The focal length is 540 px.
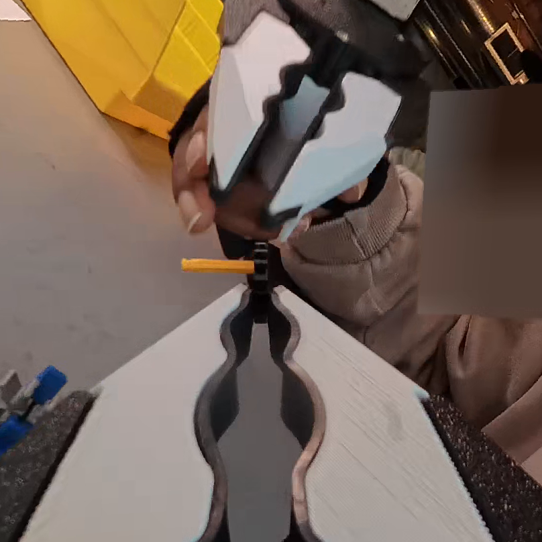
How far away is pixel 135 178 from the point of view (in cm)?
39.5

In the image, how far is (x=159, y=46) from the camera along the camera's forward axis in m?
0.397

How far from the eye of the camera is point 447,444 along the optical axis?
8.3 cm

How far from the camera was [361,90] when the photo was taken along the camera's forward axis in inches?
8.73

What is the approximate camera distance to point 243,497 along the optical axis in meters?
0.239
